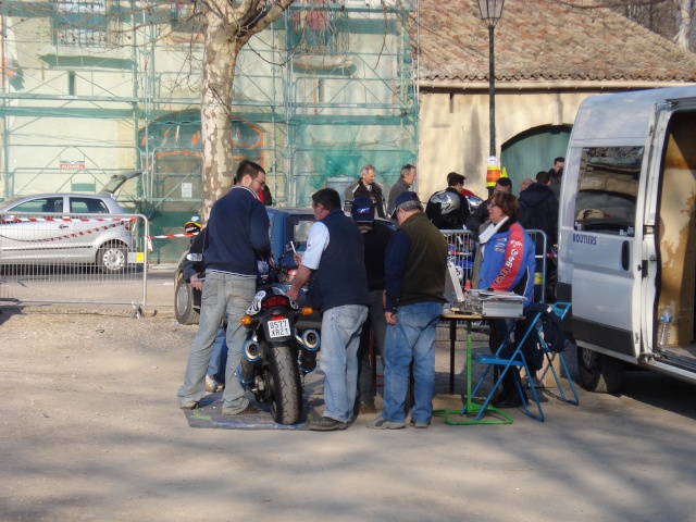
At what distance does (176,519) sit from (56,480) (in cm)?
113

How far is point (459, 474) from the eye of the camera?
724cm

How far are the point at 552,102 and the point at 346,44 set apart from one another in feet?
15.5

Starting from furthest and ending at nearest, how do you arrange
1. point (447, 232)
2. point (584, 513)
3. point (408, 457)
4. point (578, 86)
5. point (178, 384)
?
1. point (578, 86)
2. point (447, 232)
3. point (178, 384)
4. point (408, 457)
5. point (584, 513)

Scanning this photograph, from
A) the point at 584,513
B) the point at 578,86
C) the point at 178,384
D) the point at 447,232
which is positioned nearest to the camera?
the point at 584,513

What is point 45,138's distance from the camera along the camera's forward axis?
936 inches

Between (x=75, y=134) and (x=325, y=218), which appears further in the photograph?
(x=75, y=134)

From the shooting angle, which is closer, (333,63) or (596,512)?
(596,512)

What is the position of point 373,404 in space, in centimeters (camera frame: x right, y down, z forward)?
(21, 118, 927)

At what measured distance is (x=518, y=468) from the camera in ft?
24.4

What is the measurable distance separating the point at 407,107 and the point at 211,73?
9840 millimetres

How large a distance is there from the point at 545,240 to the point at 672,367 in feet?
14.4

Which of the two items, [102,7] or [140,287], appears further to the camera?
[102,7]

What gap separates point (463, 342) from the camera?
43.3ft

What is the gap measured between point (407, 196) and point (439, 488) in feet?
9.11

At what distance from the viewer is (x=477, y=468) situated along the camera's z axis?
292 inches

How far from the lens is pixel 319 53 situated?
2423 cm

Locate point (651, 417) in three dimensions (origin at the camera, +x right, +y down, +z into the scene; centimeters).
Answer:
(252, 129, 928)

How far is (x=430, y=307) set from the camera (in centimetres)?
853

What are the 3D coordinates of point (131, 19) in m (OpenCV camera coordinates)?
(-4.72, -5.26, 24.31)

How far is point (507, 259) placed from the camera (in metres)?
9.40

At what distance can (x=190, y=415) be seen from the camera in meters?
8.95

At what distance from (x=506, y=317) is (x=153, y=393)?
10.9 feet
